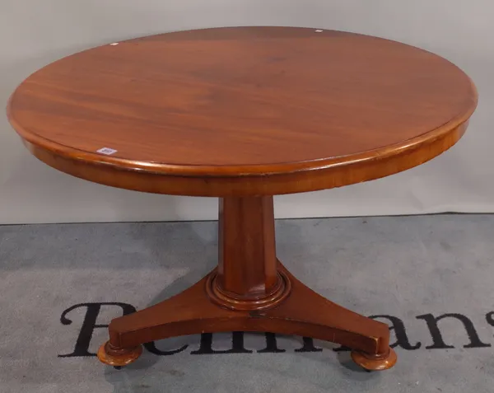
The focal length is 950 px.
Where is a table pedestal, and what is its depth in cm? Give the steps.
Position in the image: (249, 297)
Opposite edges: (113, 320), (387, 327)
Size in the image = √((387 − 113)² + (327 − 320)²) = 274 px
Real size ≈ 72.0 cm
Depth = focal length × real size / size in the image = 950 × 72.0 / 274 = 249.6 cm
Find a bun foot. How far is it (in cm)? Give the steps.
Position in the image: (375, 360)
Opposite edges: (351, 358), (395, 361)
Size in the image = √((395 − 351)² + (361 − 358)²) = 44 px
Real size ≈ 11.2 cm
Depth = focal length × real size / size in the image = 950 × 11.2 / 44 = 241.8 cm
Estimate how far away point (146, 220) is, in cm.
322.2
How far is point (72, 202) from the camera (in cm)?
319.9
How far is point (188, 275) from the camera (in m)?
2.881
